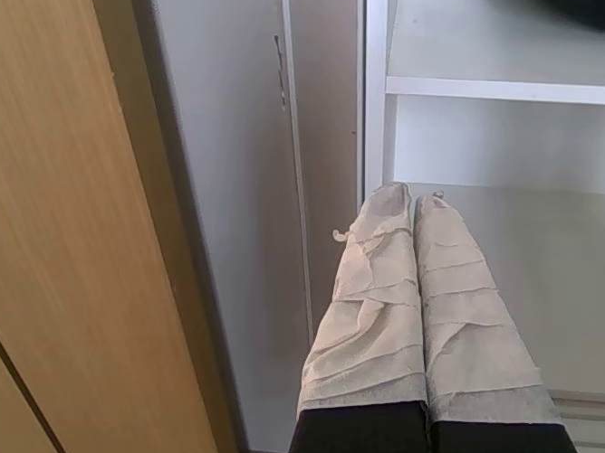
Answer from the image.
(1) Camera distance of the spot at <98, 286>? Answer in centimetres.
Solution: about 47.4 centimetres
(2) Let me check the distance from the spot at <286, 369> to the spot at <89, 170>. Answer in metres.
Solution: about 0.326 metres
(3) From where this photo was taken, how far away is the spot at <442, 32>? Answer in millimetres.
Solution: about 607 millimetres
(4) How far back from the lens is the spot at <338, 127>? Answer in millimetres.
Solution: about 467 millimetres
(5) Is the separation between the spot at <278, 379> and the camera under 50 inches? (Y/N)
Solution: Y
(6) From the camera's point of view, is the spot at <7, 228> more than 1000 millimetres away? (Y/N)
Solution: N
